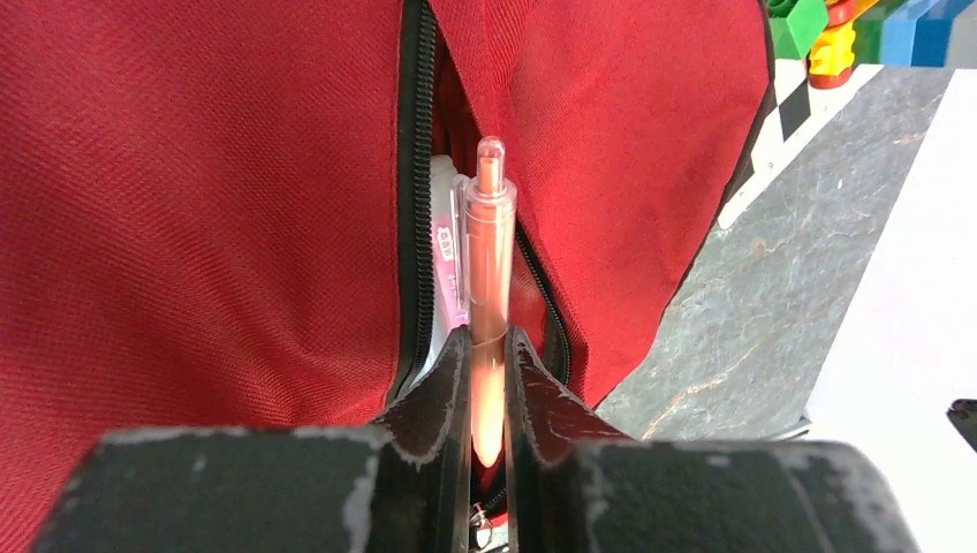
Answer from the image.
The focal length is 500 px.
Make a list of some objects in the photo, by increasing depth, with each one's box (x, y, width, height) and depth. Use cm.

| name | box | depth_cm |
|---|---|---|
| red fabric bag | [0, 0, 772, 551] | 10.6 |
| blue toy block | [911, 0, 64, 67] | 31.5 |
| blue toy block | [879, 0, 63, 66] | 32.9 |
| green toy block | [853, 0, 54, 65] | 35.0 |
| yellow toy block | [809, 21, 46, 55] | 35.5 |
| black and white checkered board | [718, 59, 162, 170] | 40.3 |

